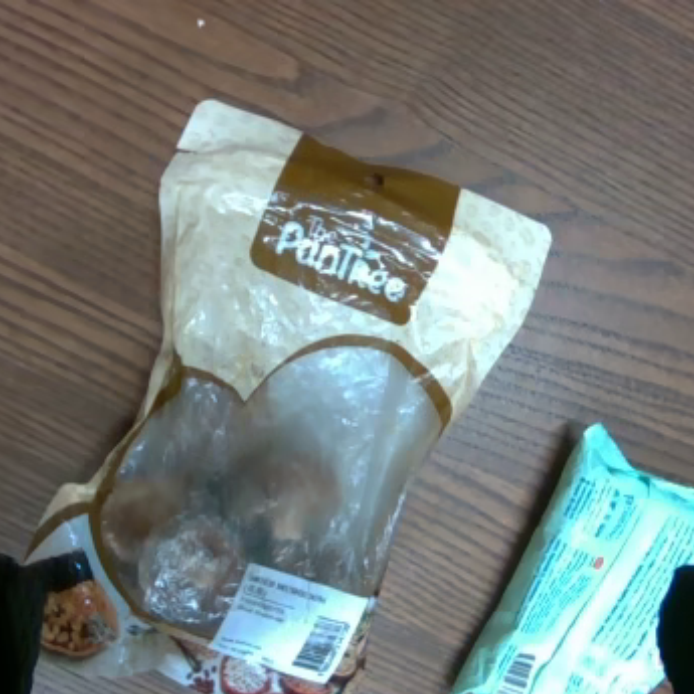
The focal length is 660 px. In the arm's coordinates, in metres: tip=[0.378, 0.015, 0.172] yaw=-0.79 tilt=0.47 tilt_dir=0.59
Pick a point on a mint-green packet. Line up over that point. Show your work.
Mint-green packet: pixel (564, 666)
Spot straight below the gripper: (304, 456)
Offset right in the picture ≈ 0.105 m
Offset up in the picture ≈ -0.087 m
Picture right, in the arm's axes = (cos(yaw), sin(yaw)) = (cos(-0.79), sin(-0.79)) = (0.704, -0.710)
Picture up, in the arm's axes = (-sin(yaw), cos(yaw)) = (0.710, 0.704)
Move = offset right * picture right + offset up * picture up = 0.105 * (0.704, -0.710) + (-0.087) * (0.710, 0.704) = (0.012, -0.136) m
Target = tip + move = (0.378, 0.015) + (0.012, -0.136) = (0.390, -0.121) m
Length of the move = sqrt(0.012^2 + (-0.136)^2) = 0.137 m
Lined up to begin with (within 0.02 m)? 0.137 >= 0.02, so no
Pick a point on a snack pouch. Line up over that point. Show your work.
Snack pouch: pixel (353, 272)
Spot straight below the gripper: (304, 456)
Offset right in the picture ≈ 0.018 m
Offset up in the picture ≈ 0.069 m
Picture right, in the arm's axes = (cos(yaw), sin(yaw)) = (cos(-0.79), sin(-0.79)) = (0.704, -0.710)
Picture up, in the arm's axes = (-sin(yaw), cos(yaw)) = (0.710, 0.704)
Move = offset right * picture right + offset up * picture up = 0.018 * (0.704, -0.710) + 0.069 * (0.710, 0.704) = (0.062, 0.036) m
Target = tip + move = (0.378, 0.015) + (0.062, 0.036) = (0.440, 0.051) m
Length of the move = sqrt(0.062^2 + 0.036^2) = 0.072 m
Lined up to begin with (within 0.02 m)? 0.072 >= 0.02, so no
